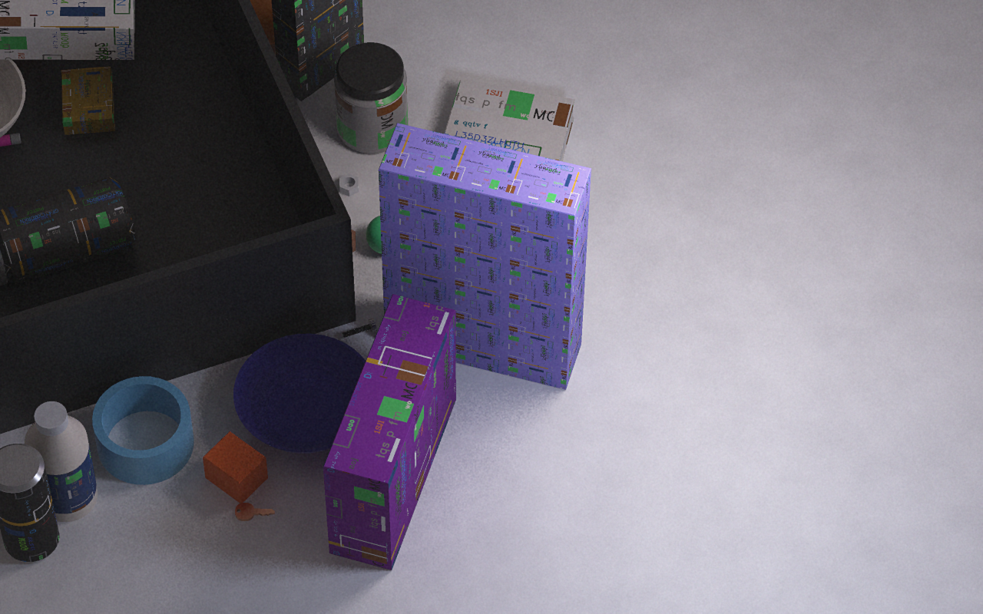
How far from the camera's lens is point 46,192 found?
10.163ft

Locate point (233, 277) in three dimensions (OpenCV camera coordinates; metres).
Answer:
(-0.247, -0.028, 2.874)

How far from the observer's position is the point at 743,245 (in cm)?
306.8

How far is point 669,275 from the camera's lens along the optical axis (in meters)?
3.05

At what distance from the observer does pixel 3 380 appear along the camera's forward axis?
9.394ft

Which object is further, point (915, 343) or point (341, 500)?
point (915, 343)

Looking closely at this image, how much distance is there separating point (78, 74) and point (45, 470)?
0.56m

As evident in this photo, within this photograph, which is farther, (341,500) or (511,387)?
(511,387)

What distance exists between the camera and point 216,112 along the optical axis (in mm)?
3160

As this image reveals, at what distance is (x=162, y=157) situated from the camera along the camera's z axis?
10.252 feet

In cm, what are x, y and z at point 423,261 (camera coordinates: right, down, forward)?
(-6.5, -4.3, 285.7)

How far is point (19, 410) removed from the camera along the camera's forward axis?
2.91 meters

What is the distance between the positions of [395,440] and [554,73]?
0.61m

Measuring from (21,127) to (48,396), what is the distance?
36.6 centimetres

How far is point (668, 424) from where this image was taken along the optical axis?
2.94 meters

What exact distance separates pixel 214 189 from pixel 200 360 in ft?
0.73
